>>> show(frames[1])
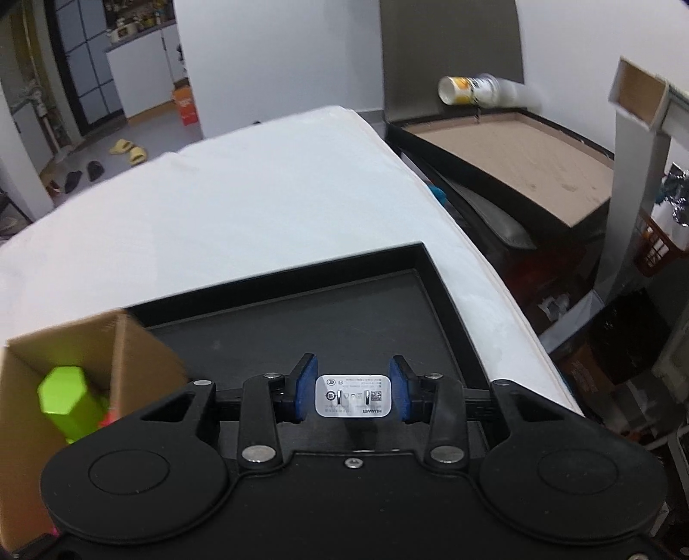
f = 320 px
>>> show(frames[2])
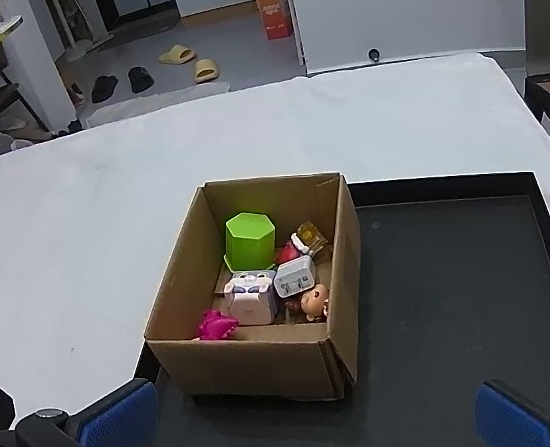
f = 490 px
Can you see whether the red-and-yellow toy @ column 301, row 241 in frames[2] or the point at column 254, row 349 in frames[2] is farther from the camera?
The red-and-yellow toy @ column 301, row 241 in frames[2].
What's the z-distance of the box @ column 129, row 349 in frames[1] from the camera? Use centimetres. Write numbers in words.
Sixteen centimetres.
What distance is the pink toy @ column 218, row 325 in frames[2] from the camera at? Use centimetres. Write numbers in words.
Forty-seven centimetres.
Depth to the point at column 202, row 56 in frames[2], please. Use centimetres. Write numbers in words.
Two hundred fifty-one centimetres.
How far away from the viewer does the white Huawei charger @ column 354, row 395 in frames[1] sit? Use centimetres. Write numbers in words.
Thirteen centimetres.
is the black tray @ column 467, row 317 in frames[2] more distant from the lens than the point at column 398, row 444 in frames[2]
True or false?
True.
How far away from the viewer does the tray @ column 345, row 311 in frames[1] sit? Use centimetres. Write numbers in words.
Twenty-eight centimetres.
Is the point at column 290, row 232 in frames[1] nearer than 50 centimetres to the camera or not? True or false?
True.
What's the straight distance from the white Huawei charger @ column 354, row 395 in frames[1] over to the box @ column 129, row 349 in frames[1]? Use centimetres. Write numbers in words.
Fourteen centimetres.
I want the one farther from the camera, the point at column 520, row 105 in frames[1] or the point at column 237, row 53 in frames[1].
The point at column 237, row 53 in frames[1].
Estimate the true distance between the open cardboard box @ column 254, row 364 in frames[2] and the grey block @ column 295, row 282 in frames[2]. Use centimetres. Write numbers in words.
Eleven centimetres.
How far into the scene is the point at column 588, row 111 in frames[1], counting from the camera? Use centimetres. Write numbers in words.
Fifty-two centimetres.
